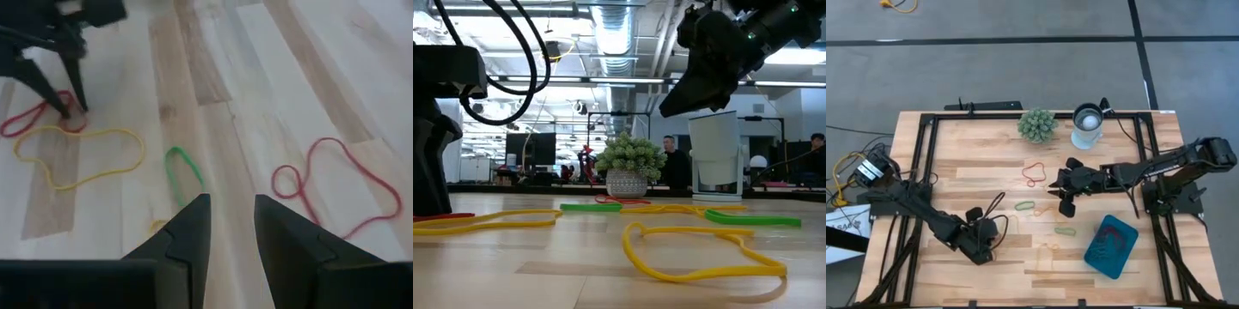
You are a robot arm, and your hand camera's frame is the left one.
Input: Could you work out the distance between the surface at (352, 83) and the surface at (254, 295)? Report lengths in centimeters. Return JSON.
Output: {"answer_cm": 25.1}
Input: Is it the surface at (154, 41) or the surface at (254, 295) that's closer to the camera? Return JSON.
Output: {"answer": "surface at (254, 295)"}
Input: As seen in the photo, which lies farther from the camera: the surface at (298, 271) or the surface at (352, 83)? Return JSON.
Output: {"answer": "surface at (352, 83)"}
